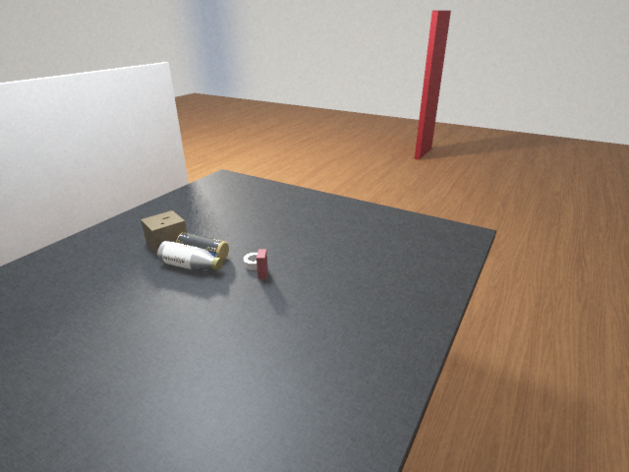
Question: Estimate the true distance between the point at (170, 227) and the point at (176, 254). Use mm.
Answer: 106 mm

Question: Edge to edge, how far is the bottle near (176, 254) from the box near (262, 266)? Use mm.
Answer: 90 mm

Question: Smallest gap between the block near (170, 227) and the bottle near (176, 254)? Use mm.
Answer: 26 mm

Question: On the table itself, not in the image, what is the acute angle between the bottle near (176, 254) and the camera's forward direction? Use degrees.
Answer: 69 degrees

